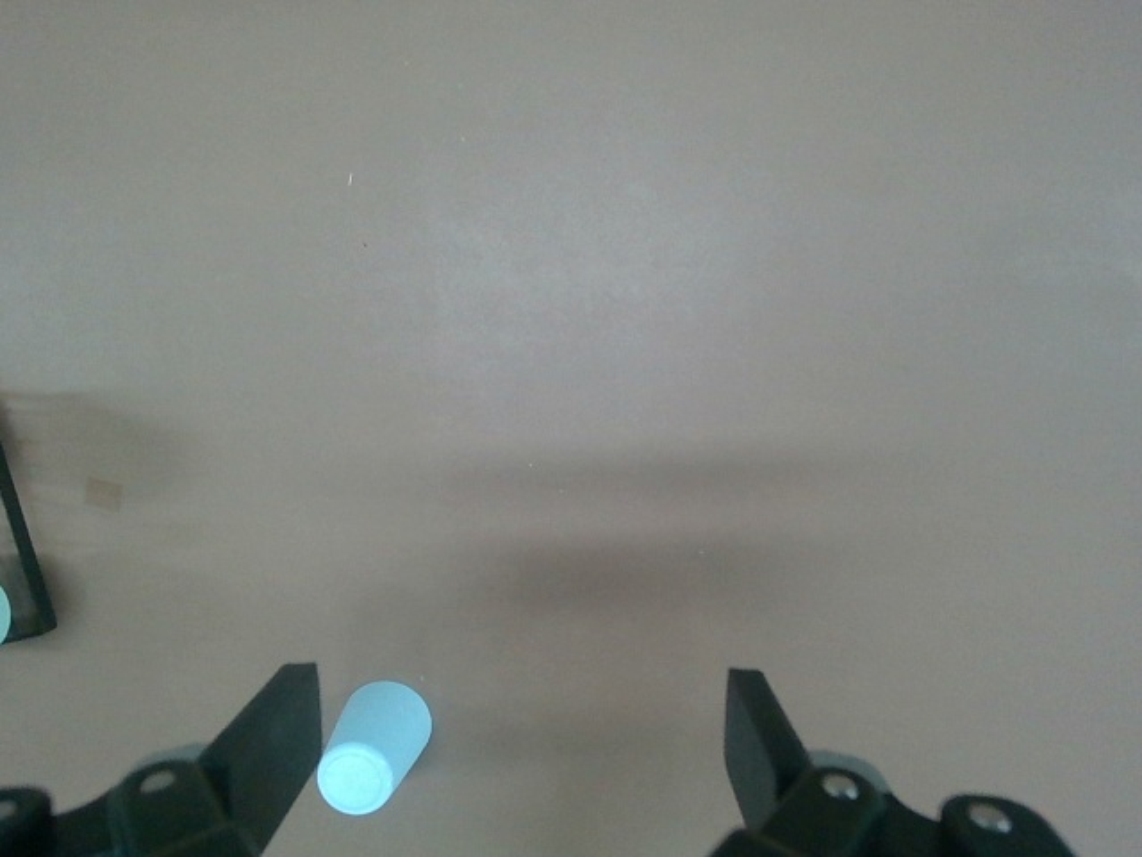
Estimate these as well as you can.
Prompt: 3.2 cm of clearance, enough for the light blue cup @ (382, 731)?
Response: no

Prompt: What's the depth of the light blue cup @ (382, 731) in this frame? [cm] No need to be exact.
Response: 52

